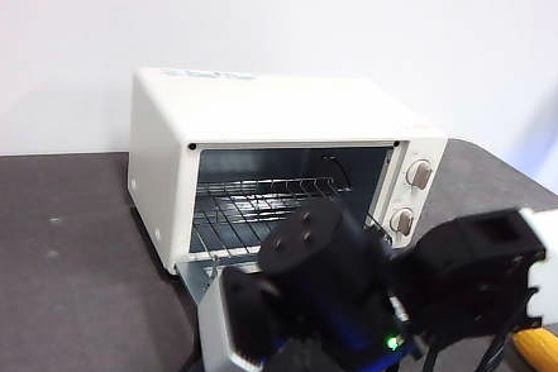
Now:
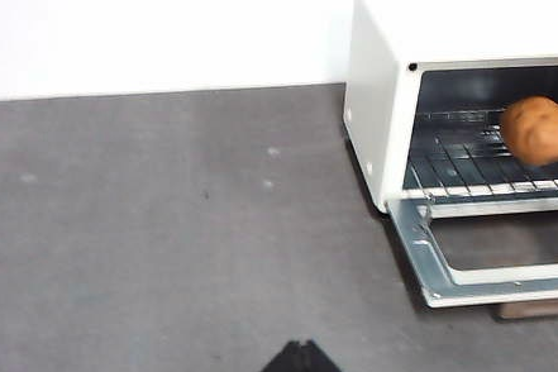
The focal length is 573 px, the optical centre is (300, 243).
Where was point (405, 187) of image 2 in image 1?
[192, 251]
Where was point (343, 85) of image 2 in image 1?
[125, 155]
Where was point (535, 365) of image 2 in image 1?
out of view
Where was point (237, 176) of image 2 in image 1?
[17, 247]
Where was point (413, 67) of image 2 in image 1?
[192, 147]
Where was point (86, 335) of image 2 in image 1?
out of view
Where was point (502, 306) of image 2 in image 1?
hidden
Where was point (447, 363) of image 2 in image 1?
out of view
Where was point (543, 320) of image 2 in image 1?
hidden
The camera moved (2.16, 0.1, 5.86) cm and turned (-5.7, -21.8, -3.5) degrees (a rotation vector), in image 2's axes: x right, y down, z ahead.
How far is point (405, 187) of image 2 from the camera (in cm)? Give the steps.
Same point in image 1: (192, 251)
Lens distortion: small
With the camera's turn undone = (192, 251) rotated by (5.7, 21.8, 3.5) degrees = (414, 193)
Parallax in x = 414 - 405 = 9 px, too small to triangulate
Depth by eye ~ 62.2 cm
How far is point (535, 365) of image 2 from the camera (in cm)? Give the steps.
Same point in image 1: out of view, so can't triangulate
Depth by eye ~ 50.9 cm
